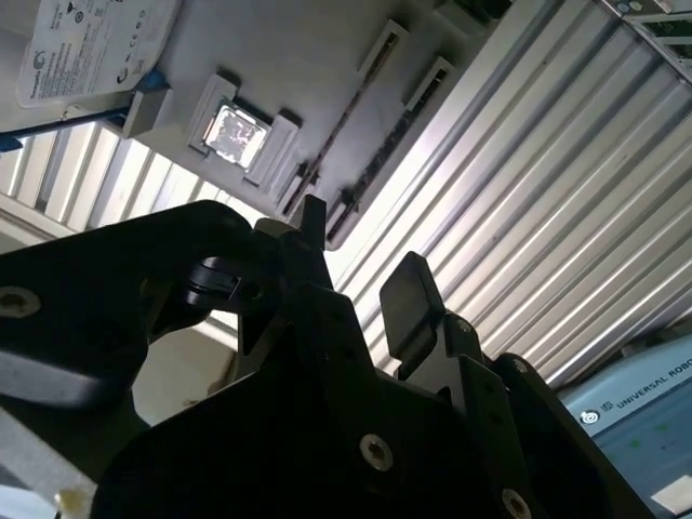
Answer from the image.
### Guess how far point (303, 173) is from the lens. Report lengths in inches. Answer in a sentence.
The depth is 11.9in.

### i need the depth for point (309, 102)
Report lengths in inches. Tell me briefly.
Looks like 11.2in.

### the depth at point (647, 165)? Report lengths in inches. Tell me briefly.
About 12.0in.

